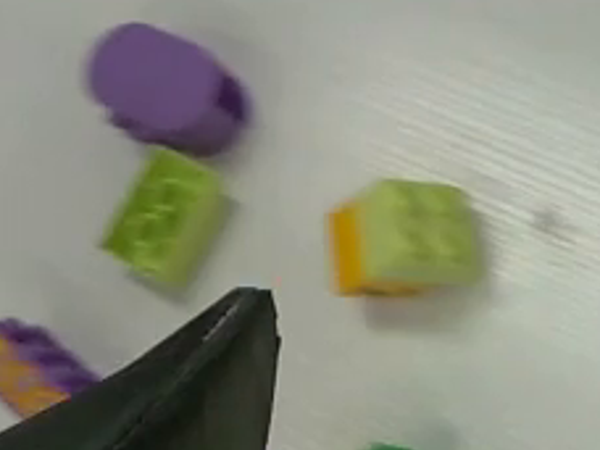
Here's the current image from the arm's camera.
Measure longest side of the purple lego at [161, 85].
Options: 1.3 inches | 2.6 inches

2.6 inches

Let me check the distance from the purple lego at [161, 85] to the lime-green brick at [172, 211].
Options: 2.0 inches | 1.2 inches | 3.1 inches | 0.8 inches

2.0 inches

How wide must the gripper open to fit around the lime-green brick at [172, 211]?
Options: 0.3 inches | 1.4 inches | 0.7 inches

1.4 inches

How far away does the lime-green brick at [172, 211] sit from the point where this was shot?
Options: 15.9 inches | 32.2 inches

15.9 inches

